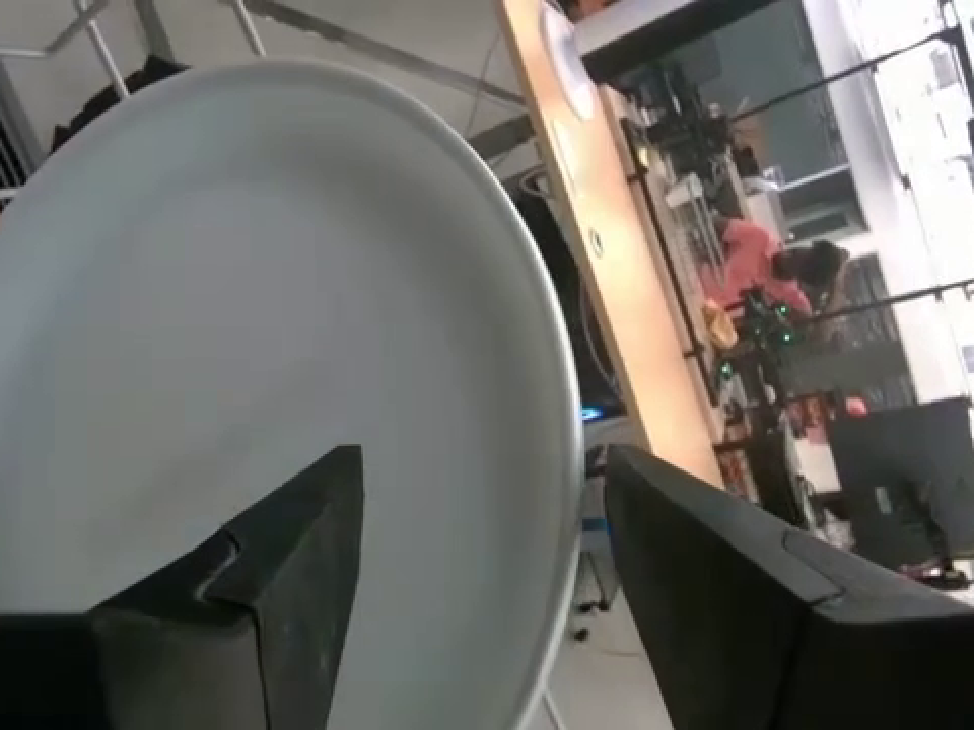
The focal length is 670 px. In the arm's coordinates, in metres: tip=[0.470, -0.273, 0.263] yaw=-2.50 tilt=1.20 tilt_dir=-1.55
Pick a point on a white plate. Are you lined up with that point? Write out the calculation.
White plate: pixel (262, 366)
Spot straight below the gripper: (152, 548)
Error right in the picture ≈ -0.003 m
Error up in the picture ≈ 0.037 m
Picture right, in the arm's axes = (cos(yaw), sin(yaw)) = (cos(-2.50), sin(-2.50)) = (-0.801, -0.598)
Picture up, in the arm's axes = (-sin(yaw), cos(yaw)) = (0.598, -0.801)
Move = error right × picture right + error up × picture up = -0.003 × (-0.801, -0.598) + 0.037 × (0.598, -0.801) = (0.025, -0.028) m
Goal = tip + move = (0.470, -0.273) + (0.025, -0.028) = (0.495, -0.301) m
Length of the move = √(0.025² + (-0.028)²) = 0.038 m
Lined up (within 0.02 m)? 0.038 ≥ 0.02, so no
